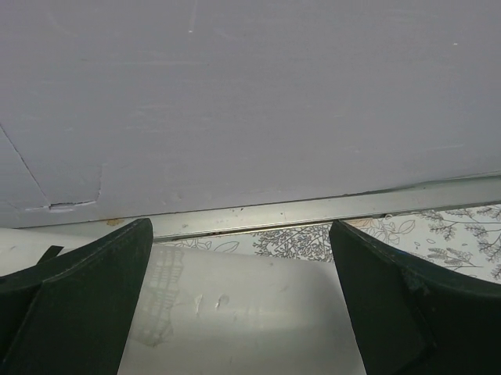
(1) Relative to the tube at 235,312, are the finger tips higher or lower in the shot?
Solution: Higher.
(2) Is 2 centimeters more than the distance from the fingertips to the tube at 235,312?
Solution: No.
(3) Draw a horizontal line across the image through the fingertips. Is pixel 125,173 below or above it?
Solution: Above.
